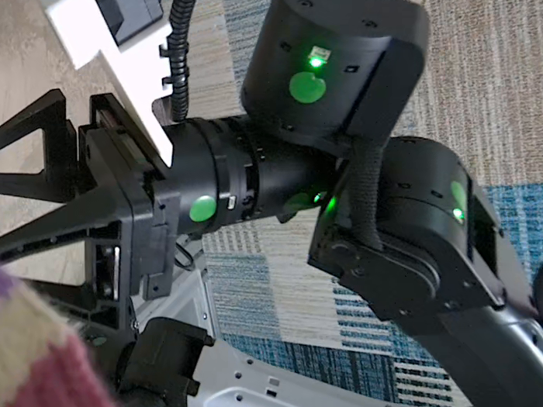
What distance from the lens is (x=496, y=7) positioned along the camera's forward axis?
0.633 metres

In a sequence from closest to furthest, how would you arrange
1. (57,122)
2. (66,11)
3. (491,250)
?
1. (66,11)
2. (57,122)
3. (491,250)

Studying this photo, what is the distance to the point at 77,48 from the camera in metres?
0.194

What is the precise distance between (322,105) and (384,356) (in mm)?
606

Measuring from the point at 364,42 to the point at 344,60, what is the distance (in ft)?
0.033

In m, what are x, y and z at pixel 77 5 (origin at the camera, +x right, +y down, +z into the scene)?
(-0.073, -0.071, 0.186)

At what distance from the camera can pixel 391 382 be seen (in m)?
0.813

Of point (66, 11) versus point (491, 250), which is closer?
point (66, 11)

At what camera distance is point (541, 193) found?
2.232 ft

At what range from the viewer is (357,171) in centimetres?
27.1

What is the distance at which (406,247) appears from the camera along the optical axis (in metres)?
0.283

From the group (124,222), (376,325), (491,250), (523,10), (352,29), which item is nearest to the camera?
(124,222)

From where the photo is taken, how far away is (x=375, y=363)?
810 millimetres

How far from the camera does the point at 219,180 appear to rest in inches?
10.19

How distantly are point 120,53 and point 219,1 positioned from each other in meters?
0.535

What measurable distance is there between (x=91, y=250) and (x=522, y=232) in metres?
0.585

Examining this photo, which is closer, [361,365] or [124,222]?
[124,222]

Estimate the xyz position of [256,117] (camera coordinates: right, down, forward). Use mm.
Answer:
(-10, -40, 270)

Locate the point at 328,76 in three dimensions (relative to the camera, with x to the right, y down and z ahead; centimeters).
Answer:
(2.2, -5.3, 24.8)

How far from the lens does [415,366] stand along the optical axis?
31.09 inches

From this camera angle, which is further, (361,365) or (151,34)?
(361,365)

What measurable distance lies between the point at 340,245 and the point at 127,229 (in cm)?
11.3

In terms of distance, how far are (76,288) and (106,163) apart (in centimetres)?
5.9
